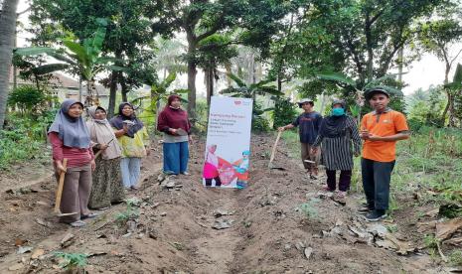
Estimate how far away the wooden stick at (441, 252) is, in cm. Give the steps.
Edges: (436, 241), (445, 262)
Real size ~ 22.4 cm
Size in the image = sqrt((445 - 436)**2 + (262 - 241)**2) = 23 px
Focal length ~ 380 px
Distance = focal length * real size / size in the image = 380 * 22.4 / 23 = 370.1 cm
